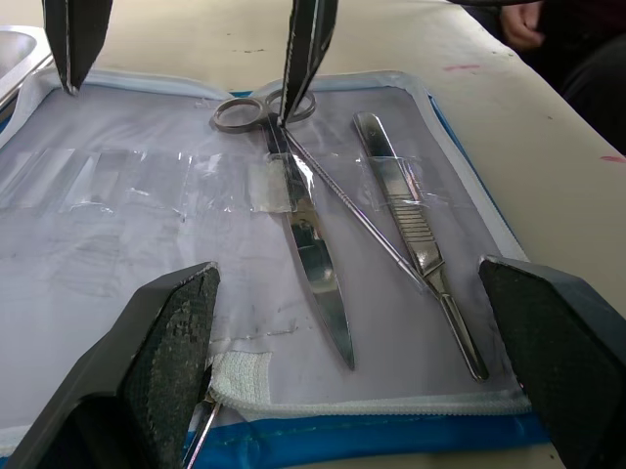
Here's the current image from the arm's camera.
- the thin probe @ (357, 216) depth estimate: 12 centimetres.
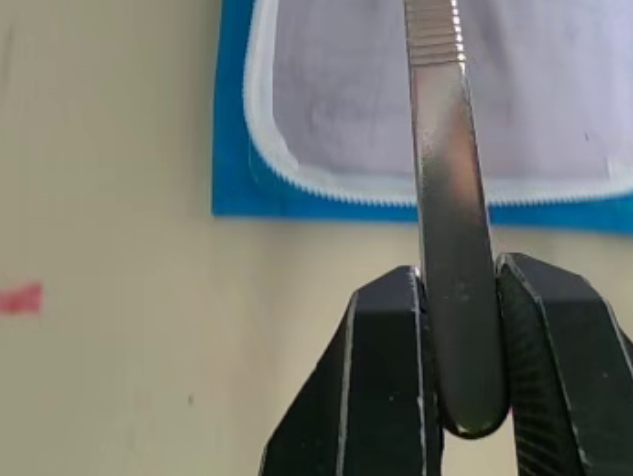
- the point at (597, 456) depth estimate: 6 centimetres.
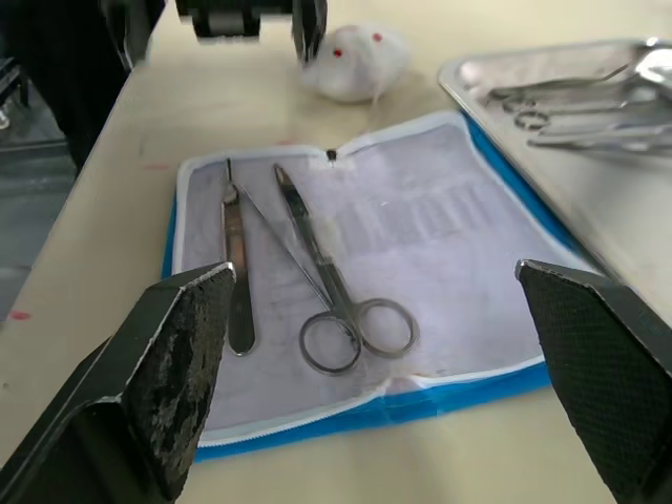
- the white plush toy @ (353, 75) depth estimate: 28 centimetres.
